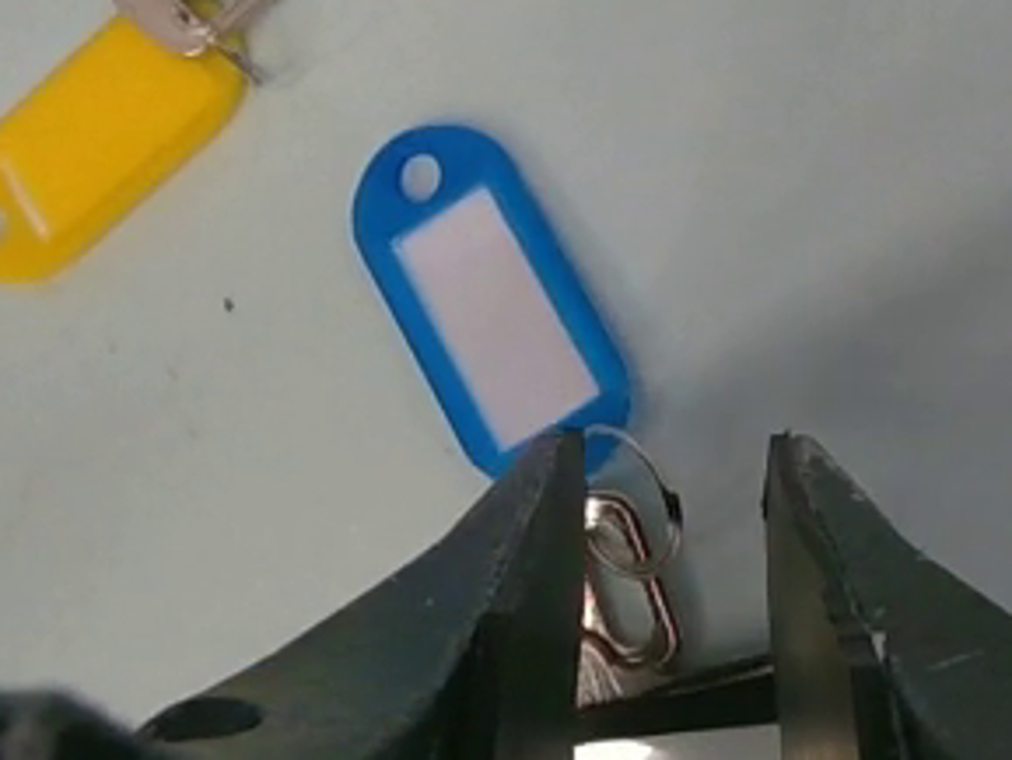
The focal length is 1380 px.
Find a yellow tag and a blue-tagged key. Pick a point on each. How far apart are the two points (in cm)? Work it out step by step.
Yellow tag: at (127, 106), depth ≈ 17.8 cm
Blue-tagged key: at (477, 281), depth ≈ 16.8 cm
Gap in the image plane ≈ 5.3 cm
Depth gap = 17.8 - 16.8 = 1.0 cm
Straight-line distance = √(gap in the image plane² + depth gap²) = √(5.3² + 1.0²) = 5.4 cm
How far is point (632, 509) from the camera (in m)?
0.163
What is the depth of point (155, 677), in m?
0.176
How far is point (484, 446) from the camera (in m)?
0.165
